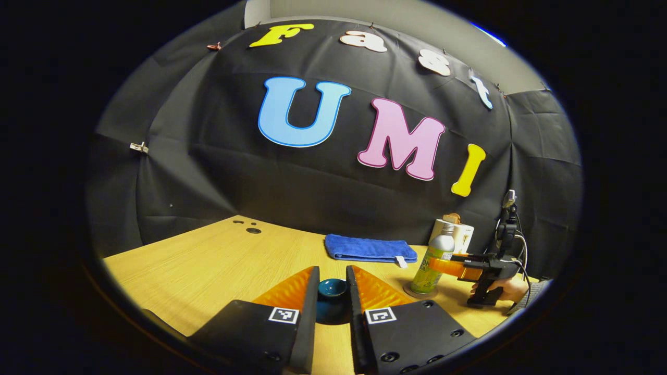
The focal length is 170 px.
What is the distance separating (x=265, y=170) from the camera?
1.922 feet

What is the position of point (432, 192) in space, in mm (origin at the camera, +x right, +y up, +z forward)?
(440, -4, 643)

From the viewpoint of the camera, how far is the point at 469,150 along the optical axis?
609 mm

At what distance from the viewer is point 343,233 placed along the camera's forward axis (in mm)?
672

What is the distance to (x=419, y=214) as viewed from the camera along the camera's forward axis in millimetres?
666

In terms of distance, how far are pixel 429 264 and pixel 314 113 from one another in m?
0.637

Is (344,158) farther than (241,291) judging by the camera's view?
Yes

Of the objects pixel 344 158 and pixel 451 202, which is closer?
pixel 344 158

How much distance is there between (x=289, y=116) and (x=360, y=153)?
30.9 centimetres

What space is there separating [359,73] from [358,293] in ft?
2.657

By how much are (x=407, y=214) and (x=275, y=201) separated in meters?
0.554

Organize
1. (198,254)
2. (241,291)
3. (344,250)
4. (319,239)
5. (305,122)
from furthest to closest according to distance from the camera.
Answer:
(319,239) > (305,122) > (344,250) > (198,254) > (241,291)

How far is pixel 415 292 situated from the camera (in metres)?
0.281

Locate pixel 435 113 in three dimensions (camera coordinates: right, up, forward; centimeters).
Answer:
(48.0, 41.5, 59.5)

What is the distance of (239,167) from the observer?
0.565m

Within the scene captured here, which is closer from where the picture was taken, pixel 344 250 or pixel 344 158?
pixel 344 250

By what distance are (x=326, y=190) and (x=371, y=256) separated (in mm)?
310

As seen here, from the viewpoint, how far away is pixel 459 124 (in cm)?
59.8

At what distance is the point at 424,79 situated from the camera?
22.29 inches

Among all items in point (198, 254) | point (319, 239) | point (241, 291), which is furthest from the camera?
point (319, 239)

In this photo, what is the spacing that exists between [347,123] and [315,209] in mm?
394

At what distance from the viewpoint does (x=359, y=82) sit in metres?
0.554

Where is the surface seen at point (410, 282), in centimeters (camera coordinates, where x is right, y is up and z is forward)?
(20.0, -26.5, 33.5)
